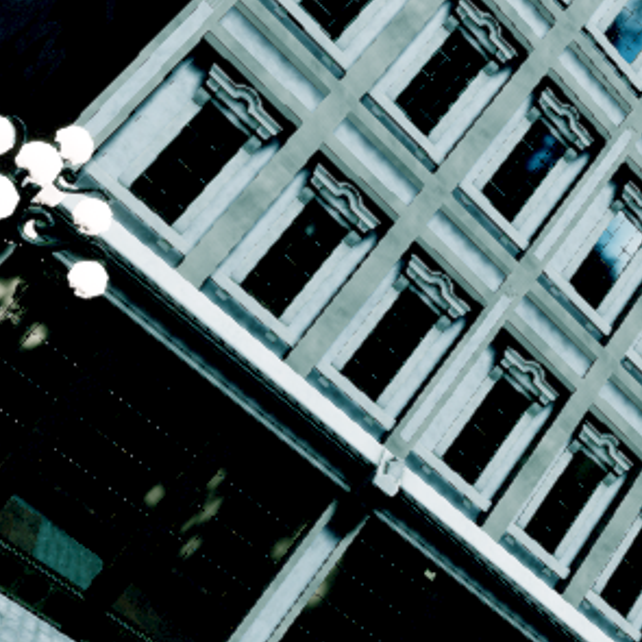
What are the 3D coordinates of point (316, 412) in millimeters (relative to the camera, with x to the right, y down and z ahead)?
(-39, 1051, 7971)

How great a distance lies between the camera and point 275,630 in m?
8.11

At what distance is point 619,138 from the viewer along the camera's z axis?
9.57 metres

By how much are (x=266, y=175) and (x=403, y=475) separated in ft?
12.9

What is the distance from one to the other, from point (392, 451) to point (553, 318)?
2871 mm

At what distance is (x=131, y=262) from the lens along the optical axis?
7.39 meters

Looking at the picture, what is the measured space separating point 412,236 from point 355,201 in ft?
2.71

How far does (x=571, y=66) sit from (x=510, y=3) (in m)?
1.18

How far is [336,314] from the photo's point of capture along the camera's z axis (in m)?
8.30

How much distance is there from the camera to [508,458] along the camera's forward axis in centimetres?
920

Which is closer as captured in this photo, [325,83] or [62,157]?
[62,157]

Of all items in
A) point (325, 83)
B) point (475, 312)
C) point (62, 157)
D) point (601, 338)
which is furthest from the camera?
point (601, 338)

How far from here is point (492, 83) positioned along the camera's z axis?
920 centimetres

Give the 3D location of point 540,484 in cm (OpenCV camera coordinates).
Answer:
(300, 222, 934)

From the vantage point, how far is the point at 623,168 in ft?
32.0

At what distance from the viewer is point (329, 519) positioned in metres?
8.31

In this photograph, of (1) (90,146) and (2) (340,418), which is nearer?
(1) (90,146)

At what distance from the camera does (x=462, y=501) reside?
29.4 ft

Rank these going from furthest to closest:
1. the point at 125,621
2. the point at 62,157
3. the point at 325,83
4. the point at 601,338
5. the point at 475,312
the point at 601,338
the point at 475,312
the point at 325,83
the point at 125,621
the point at 62,157

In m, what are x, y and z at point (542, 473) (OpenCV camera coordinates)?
(2.96, 2.03, 9.13)

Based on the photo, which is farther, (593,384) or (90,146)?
(593,384)

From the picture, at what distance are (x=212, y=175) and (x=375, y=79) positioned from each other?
2313 mm

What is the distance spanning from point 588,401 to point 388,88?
4922 mm
